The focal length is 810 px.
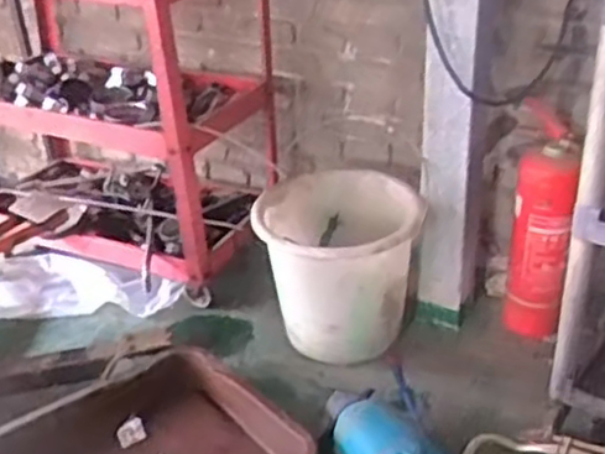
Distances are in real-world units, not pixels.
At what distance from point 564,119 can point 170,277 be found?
0.904 m

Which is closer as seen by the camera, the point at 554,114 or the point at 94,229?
the point at 554,114

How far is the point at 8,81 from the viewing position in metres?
1.773

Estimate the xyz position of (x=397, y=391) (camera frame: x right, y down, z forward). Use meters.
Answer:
(0.182, 0.313, 1.515)

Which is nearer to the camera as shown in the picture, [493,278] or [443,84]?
[443,84]

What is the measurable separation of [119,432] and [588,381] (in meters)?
0.832

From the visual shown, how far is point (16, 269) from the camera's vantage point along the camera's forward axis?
77.70 inches

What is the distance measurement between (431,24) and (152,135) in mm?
579

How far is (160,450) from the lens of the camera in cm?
144.3

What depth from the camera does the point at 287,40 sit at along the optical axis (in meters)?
1.793

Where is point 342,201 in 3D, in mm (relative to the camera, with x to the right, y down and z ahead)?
(83, -54, 1678)

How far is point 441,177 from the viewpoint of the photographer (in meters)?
1.616

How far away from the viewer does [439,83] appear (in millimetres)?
1449

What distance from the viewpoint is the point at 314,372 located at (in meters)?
1.616

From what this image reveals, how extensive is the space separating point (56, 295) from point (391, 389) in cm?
82.5

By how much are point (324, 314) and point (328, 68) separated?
1.855 feet

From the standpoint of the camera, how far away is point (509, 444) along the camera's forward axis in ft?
4.332

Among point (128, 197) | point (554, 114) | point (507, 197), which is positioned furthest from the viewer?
point (128, 197)

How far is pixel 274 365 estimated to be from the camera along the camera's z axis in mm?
1645

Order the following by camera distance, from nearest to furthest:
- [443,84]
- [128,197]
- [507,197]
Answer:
1. [443,84]
2. [507,197]
3. [128,197]

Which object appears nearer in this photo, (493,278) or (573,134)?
(573,134)

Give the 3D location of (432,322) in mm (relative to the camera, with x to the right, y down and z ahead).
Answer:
(269, 197, 1651)

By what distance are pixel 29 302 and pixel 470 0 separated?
114.4cm
